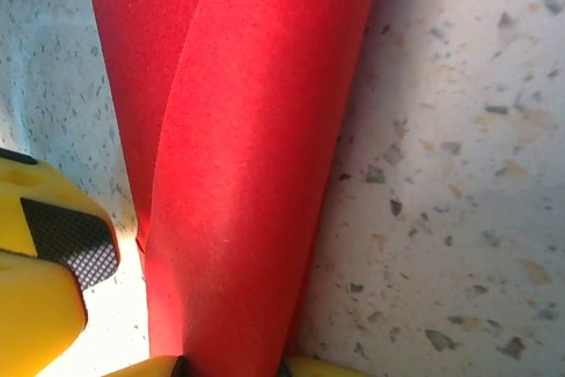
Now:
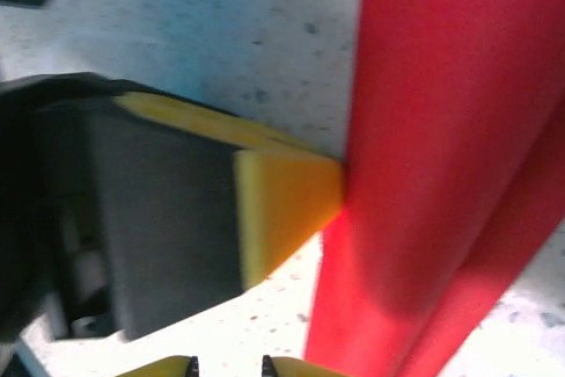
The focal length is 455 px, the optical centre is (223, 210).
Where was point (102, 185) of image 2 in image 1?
out of view
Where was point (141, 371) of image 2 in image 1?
on the gripper
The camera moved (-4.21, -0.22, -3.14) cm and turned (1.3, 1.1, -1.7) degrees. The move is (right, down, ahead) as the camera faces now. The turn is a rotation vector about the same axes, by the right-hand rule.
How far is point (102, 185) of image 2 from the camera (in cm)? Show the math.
Match in image 1: out of view, so can't triangulate
Estimated depth: about 9.9 cm
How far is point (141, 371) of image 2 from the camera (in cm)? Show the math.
Match in image 1: it moves with the camera, so can't triangulate
Estimated depth: about 8.1 cm
